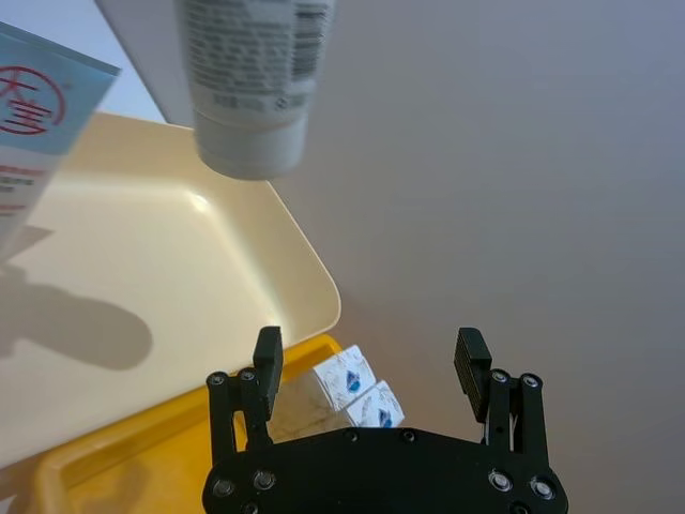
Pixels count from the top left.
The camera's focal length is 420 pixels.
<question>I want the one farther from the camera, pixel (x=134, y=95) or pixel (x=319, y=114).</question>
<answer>Pixel (x=134, y=95).</answer>
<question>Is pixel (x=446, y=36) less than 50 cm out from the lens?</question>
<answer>Yep.</answer>
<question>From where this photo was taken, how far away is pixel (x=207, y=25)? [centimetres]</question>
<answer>Around 13.3 cm.</answer>
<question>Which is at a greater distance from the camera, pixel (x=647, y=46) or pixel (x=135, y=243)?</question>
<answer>Pixel (x=135, y=243).</answer>
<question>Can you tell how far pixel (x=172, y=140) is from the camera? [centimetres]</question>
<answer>Around 42.0 cm.</answer>
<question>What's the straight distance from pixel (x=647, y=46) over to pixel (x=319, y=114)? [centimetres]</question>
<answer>Around 26.7 cm.</answer>
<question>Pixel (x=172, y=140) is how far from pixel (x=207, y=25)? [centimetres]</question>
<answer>Around 31.7 cm.</answer>
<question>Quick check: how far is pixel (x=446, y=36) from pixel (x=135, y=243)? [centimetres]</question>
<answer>Around 32.7 cm.</answer>
